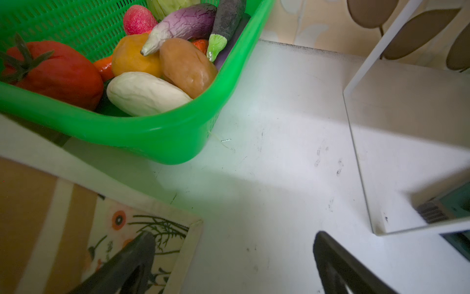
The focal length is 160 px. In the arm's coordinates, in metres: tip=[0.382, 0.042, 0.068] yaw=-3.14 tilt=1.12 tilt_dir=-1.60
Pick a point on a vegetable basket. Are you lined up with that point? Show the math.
Vegetable basket: pixel (169, 137)
Where the gripper would land if lowered straight down: (228, 255)
Gap right in the picture ≈ -0.040 m
Gap up in the picture ≈ 0.045 m
Picture right, in the arm's axes = (cos(yaw), sin(yaw)) = (cos(-3.14), sin(-3.14)) = (-1.000, -0.002)
Picture up, in the arm's axes = (-sin(yaw), cos(yaw)) = (0.002, -1.000)
Move = gap right * picture right + gap up * picture up = -0.040 * (-1.000, -0.002) + 0.045 * (0.002, -1.000) = (0.040, -0.045) m
New position = tip + move = (0.382, 0.042) + (0.040, -0.045) = (0.422, -0.003) m
Length of the move = sqrt(0.040^2 + (-0.045)^2) = 0.060 m
Lined up (within 0.02 m)? 0.060 >= 0.02, so no
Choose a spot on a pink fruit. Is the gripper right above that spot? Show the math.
Pink fruit: pixel (139, 21)
Where the gripper would land if lowered straight down: (228, 255)
Gap right in the picture ≈ -0.145 m
Gap up in the picture ≈ 0.279 m
Picture right, in the arm's axes = (cos(yaw), sin(yaw)) = (cos(-3.14), sin(-3.14)) = (-1.000, -0.002)
Picture up, in the arm's axes = (-sin(yaw), cos(yaw)) = (0.002, -1.000)
Move = gap right * picture right + gap up * picture up = -0.145 * (-1.000, -0.002) + 0.279 * (0.002, -1.000) = (0.146, -0.279) m
New position = tip + move = (0.382, 0.042) + (0.146, -0.279) = (0.528, -0.237) m
Length of the move = sqrt(0.146^2 + (-0.279)^2) = 0.315 m
Lined up (within 0.02 m)? 0.315 >= 0.02, so no
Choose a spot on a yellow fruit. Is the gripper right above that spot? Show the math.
Yellow fruit: pixel (129, 60)
Where the gripper would land if lowered straight down: (228, 255)
Gap right in the picture ≈ -0.122 m
Gap up in the picture ≈ 0.175 m
Picture right, in the arm's axes = (cos(yaw), sin(yaw)) = (cos(-3.14), sin(-3.14)) = (-1.000, -0.002)
Picture up, in the arm's axes = (-sin(yaw), cos(yaw)) = (0.002, -1.000)
Move = gap right * picture right + gap up * picture up = -0.122 * (-1.000, -0.002) + 0.175 * (0.002, -1.000) = (0.122, -0.175) m
New position = tip + move = (0.382, 0.042) + (0.122, -0.175) = (0.504, -0.133) m
Length of the move = sqrt(0.122^2 + (-0.175)^2) = 0.213 m
Lined up (within 0.02 m)? 0.213 >= 0.02, so no
